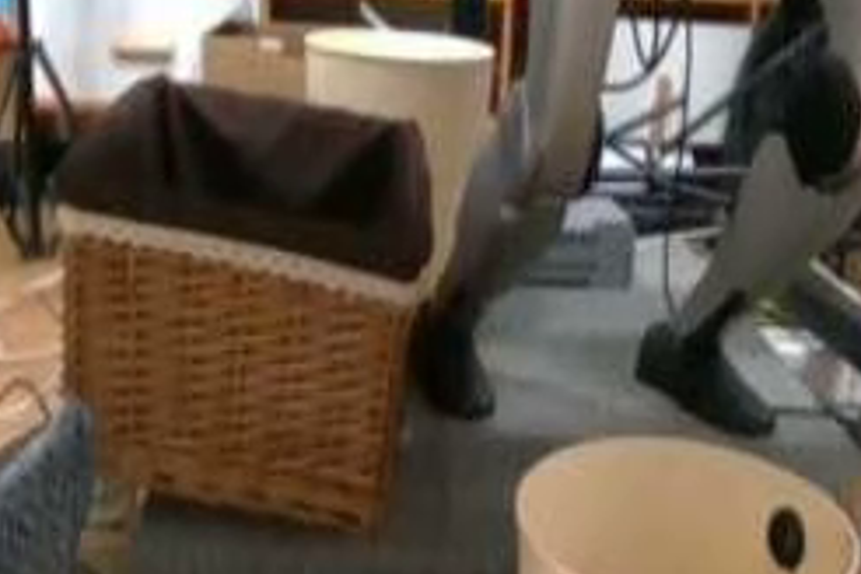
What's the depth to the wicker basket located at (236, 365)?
approximately 98.4 cm
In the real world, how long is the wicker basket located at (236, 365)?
approximately 29.0 cm
